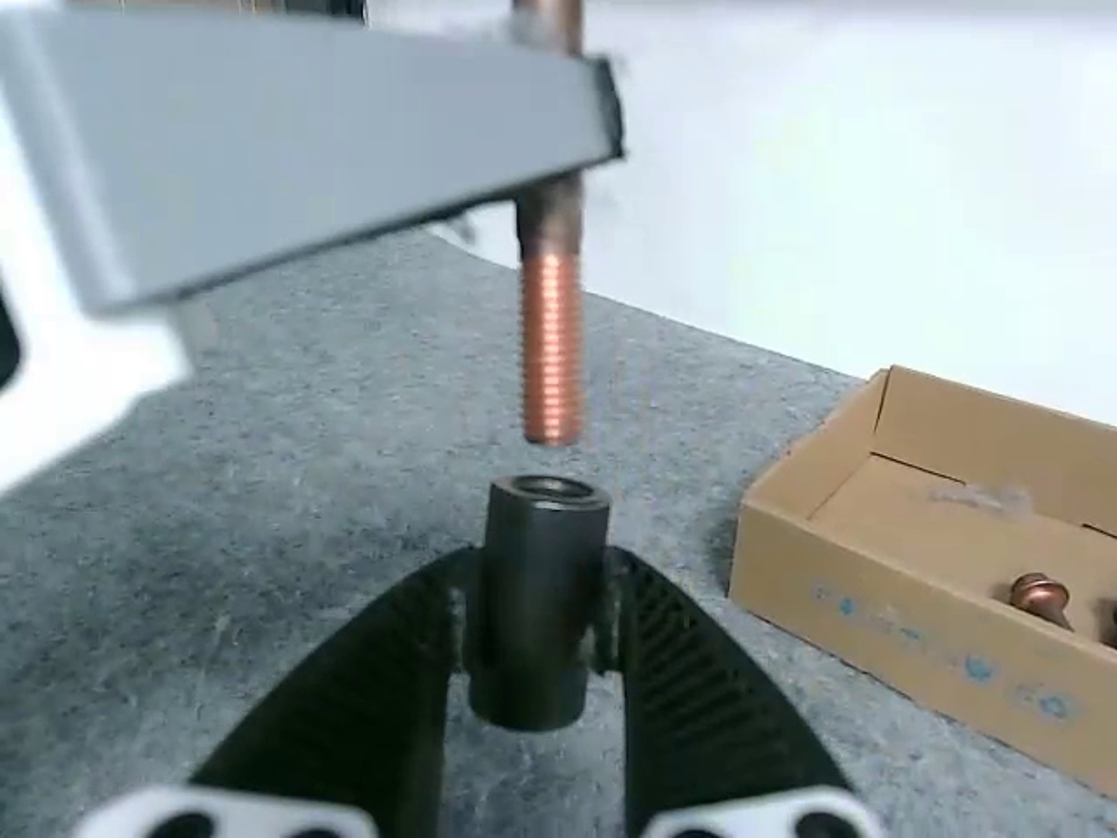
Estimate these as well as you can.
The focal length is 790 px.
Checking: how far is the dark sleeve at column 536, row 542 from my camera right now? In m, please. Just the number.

0.120

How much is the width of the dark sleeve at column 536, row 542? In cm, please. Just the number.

2.4

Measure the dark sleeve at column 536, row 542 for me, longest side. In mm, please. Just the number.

40

